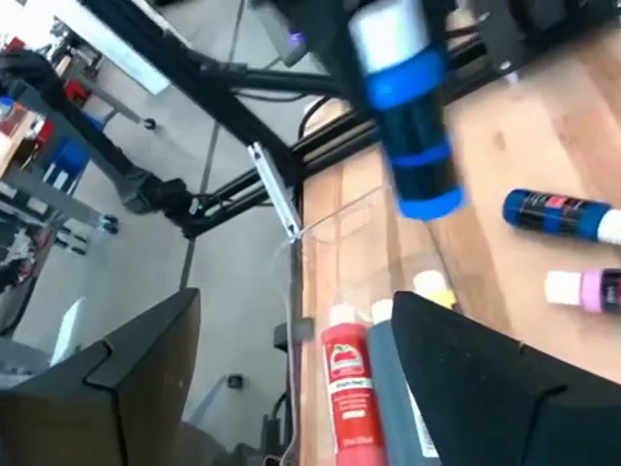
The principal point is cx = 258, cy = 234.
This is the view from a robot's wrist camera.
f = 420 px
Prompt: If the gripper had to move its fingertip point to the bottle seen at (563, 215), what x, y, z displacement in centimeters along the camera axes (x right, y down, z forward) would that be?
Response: (24.8, -3.4, 24.2)

